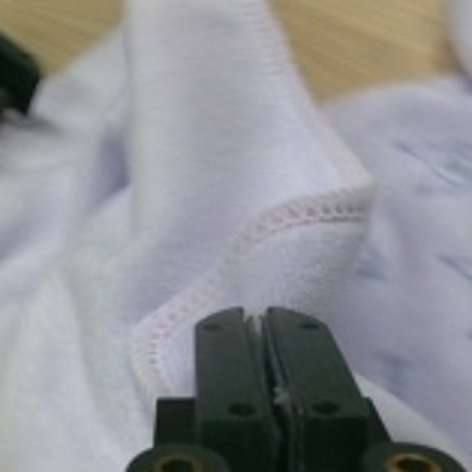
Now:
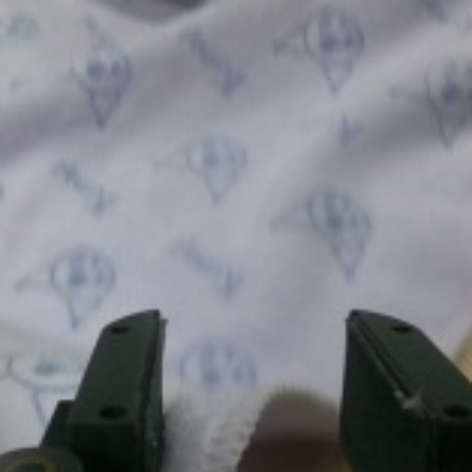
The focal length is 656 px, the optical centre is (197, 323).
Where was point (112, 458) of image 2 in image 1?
on the gripper
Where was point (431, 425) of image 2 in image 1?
on the gripper
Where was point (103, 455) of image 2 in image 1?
on the gripper
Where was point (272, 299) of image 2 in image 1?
out of view
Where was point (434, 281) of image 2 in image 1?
out of view
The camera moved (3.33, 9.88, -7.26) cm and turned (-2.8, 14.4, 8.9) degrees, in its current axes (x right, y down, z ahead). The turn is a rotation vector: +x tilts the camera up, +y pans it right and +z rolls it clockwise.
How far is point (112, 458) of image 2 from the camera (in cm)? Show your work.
Match in image 1: it moves with the camera, so can't triangulate
Depth by eye ≈ 7.5 cm
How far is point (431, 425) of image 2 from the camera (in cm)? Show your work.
Match in image 1: it moves with the camera, so can't triangulate
Depth by eye ≈ 7.3 cm
